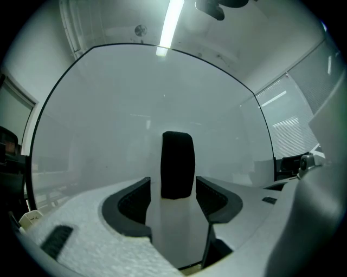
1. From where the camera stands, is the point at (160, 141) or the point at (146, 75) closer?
the point at (160, 141)
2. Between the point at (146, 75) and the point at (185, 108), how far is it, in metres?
about 0.141 metres
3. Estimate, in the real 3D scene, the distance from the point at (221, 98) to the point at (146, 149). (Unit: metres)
about 0.289 metres
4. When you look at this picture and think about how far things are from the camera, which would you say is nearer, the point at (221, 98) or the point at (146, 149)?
the point at (146, 149)
